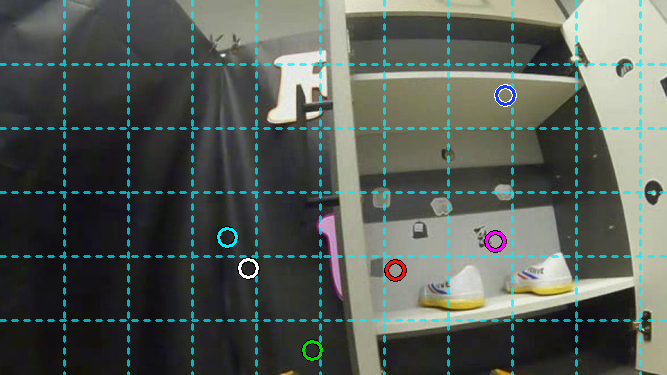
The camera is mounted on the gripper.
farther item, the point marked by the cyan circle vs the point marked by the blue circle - The point marked by the cyan circle.
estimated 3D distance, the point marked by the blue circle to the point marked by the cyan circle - 82.7 centimeters.
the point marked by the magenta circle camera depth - 73.4 centimeters.
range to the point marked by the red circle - 73.4 centimeters.
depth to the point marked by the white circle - 97.7 centimeters.
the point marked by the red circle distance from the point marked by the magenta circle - 23.7 centimeters.
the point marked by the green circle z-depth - 89.9 centimeters.
